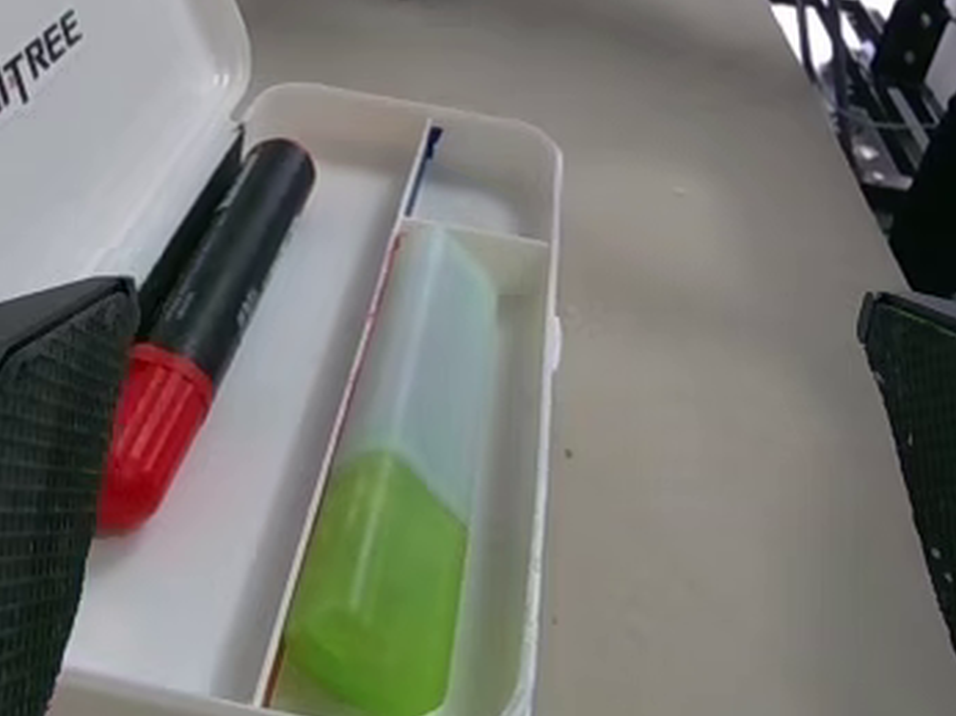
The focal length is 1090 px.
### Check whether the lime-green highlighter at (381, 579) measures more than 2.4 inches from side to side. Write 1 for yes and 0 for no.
0

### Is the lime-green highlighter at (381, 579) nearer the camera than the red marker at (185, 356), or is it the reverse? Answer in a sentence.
The closer one is the lime-green highlighter.

